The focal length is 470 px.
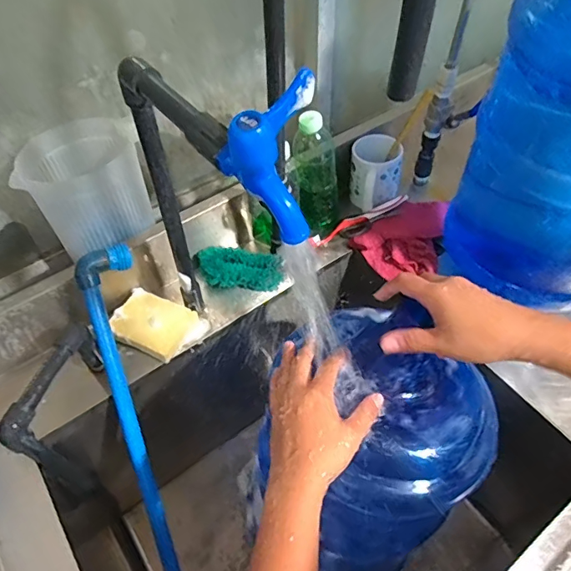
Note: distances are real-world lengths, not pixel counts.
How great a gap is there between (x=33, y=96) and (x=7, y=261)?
0.251 metres

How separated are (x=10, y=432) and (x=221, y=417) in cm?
46.3

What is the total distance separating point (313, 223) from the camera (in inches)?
29.98

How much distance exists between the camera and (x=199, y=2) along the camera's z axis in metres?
0.624

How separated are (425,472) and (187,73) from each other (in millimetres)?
596

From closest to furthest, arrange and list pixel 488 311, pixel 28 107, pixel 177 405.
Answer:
pixel 488 311, pixel 28 107, pixel 177 405

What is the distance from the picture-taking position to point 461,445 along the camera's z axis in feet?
1.529

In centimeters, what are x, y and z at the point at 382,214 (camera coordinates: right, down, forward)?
(15.4, -11.3, 75.2)

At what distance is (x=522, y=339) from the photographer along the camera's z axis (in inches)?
14.79

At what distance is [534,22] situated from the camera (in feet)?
1.500

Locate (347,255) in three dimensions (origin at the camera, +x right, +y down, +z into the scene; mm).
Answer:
(99, -48, 752)

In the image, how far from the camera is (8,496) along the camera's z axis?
1.772ft

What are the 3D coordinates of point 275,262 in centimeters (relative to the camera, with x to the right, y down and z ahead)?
(-1.4, -3.5, 71.5)

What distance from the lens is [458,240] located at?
0.695 m

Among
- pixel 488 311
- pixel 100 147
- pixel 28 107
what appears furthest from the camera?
pixel 100 147

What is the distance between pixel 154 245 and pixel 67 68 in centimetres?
24.0

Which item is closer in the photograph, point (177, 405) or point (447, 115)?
point (447, 115)

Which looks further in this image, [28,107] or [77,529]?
[77,529]

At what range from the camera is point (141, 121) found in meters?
0.443

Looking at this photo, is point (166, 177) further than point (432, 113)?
No

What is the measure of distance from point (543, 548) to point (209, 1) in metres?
0.770

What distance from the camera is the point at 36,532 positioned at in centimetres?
51.9

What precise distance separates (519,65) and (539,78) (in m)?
0.032
